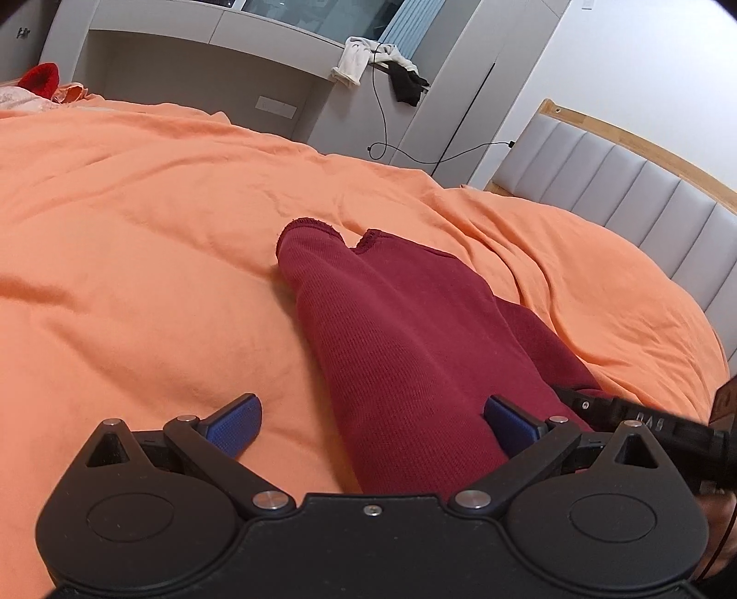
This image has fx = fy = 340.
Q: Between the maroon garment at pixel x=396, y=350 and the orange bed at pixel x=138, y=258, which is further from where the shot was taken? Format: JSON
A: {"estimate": "orange bed"}
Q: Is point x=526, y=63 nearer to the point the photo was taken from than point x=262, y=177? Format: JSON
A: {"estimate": false}
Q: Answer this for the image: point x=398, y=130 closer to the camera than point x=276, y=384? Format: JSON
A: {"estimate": false}
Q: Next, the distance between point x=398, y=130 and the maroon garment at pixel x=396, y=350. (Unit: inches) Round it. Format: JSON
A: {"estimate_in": 74}
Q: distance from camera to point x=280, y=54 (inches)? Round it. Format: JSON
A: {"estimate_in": 49}
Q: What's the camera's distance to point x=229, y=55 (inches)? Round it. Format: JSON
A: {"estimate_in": 58}
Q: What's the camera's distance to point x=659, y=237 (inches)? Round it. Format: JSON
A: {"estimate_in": 32}
